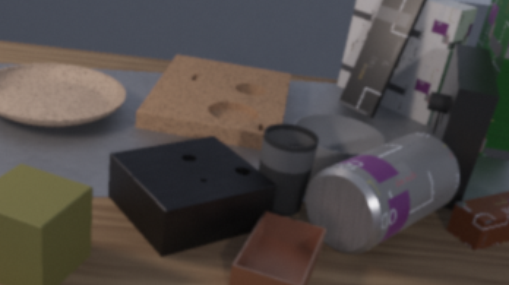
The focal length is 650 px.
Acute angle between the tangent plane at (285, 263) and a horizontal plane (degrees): 0
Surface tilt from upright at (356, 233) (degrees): 0
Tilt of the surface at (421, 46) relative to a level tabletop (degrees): 90
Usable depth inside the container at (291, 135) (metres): 0.060
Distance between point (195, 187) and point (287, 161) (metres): 0.077
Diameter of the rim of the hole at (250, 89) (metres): 0.034
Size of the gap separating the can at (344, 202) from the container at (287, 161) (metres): 0.012
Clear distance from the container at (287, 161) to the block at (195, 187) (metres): 0.008
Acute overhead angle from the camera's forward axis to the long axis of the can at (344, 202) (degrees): 39
